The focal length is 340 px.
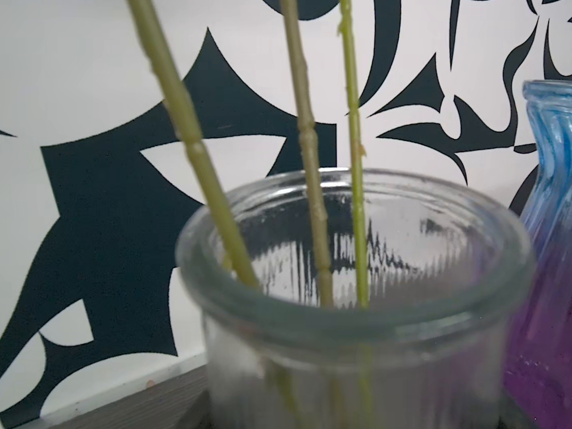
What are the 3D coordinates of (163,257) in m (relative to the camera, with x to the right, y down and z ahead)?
(-0.100, 0.034, 0.314)

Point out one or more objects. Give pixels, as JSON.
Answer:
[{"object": "vase", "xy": [352, 346]}]

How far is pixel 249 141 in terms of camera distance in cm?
31.6

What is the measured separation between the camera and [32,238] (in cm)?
27.5

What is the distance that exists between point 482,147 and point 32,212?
498 mm

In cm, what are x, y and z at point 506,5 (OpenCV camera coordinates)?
(28.1, -25.0, 39.1)

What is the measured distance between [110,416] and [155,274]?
100 mm

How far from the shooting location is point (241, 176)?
321 mm

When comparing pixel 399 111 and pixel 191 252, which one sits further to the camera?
pixel 399 111

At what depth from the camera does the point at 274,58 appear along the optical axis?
302 mm

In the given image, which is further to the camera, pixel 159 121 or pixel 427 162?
pixel 427 162

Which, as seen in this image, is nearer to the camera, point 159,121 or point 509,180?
point 159,121

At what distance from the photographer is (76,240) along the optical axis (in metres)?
0.286

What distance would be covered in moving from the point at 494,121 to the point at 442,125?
0.111 m

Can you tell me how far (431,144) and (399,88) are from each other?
0.088 m

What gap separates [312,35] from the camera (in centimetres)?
30.9

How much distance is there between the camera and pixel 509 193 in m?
0.511

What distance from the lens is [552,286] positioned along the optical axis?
0.559 feet
